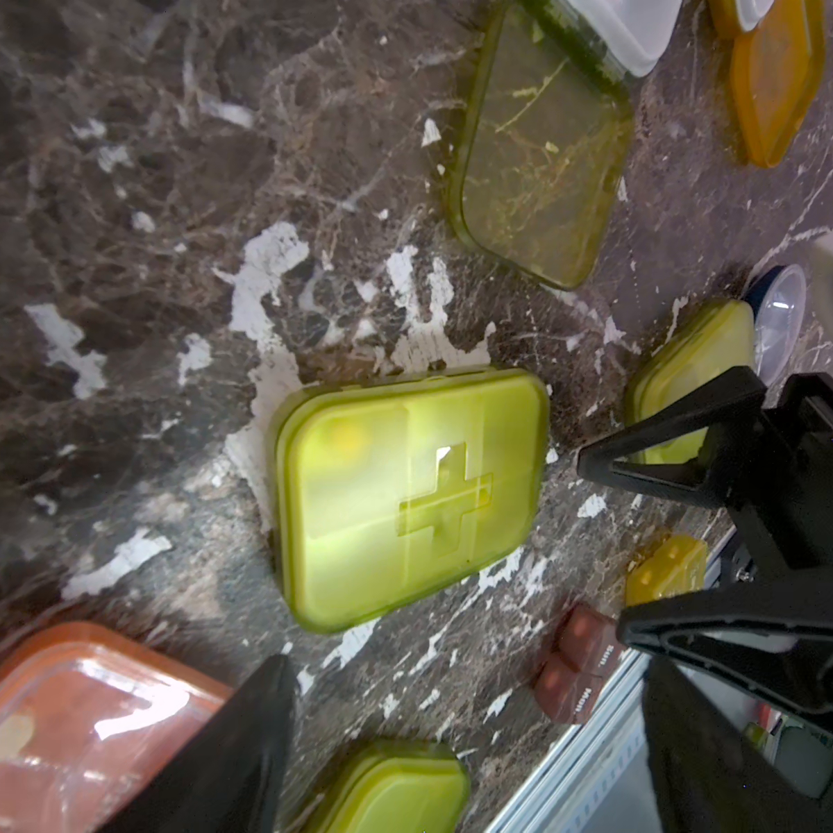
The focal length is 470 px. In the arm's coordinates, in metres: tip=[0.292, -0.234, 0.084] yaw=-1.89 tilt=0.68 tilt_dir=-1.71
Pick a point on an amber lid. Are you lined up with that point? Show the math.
Amber lid: pixel (775, 87)
Going straight down, the gripper lands at: (352, 549)
Offset right in the picture ~ 0.240 m
Offset up in the picture ~ 0.143 m
Picture right, in the arm's axes = (cos(yaw), sin(yaw)) = (cos(-1.89), sin(-1.89)) = (-0.314, -0.949)
Picture up, in the arm's axes = (-sin(yaw), cos(yaw)) = (0.949, -0.314)
Move = offset right * picture right + offset up * picture up = 0.240 * (-0.314, -0.949) + 0.143 * (0.949, -0.314) = (0.060, -0.273) m
New position = tip + move = (0.292, -0.234) + (0.060, -0.273) = (0.352, -0.507) m
Distance to move = sqrt(0.060**2 + (-0.273)**2) = 0.280 m
Lined up (within 0.02 m)? 0.280 >= 0.02, so no
